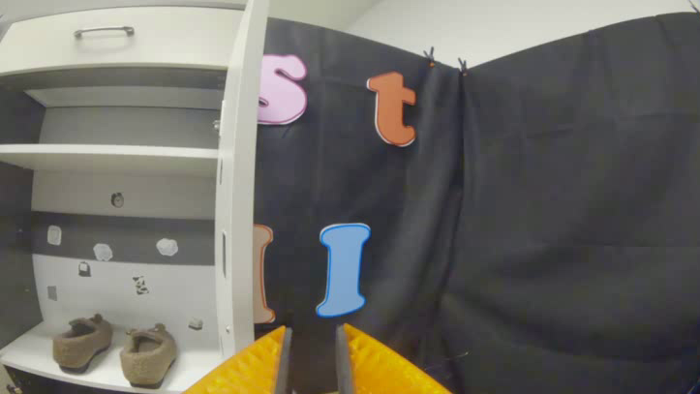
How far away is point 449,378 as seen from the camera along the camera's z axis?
0.867 meters

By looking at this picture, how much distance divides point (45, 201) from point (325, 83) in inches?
33.51

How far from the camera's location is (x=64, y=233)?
492mm

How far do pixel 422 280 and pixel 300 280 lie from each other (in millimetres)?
402

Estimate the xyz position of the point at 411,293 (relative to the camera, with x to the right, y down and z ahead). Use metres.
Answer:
(0.195, 0.332, 0.903)

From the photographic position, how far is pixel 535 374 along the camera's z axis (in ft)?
2.095

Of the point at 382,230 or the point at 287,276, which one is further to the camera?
the point at 382,230

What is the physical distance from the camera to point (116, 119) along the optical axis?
1.898 feet

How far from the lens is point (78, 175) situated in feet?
1.722

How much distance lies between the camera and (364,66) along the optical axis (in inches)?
37.65

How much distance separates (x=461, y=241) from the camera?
3.355 feet

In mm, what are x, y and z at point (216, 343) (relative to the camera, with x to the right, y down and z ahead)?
(-303, 392, 611)

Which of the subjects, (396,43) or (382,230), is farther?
(396,43)

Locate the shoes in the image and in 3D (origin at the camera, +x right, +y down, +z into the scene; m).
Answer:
(82,344), at (-0.462, 0.302, 0.341)

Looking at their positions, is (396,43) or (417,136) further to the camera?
(396,43)

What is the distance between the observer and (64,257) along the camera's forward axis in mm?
485

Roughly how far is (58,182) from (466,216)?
1215 millimetres

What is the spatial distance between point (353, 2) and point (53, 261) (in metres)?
2.680
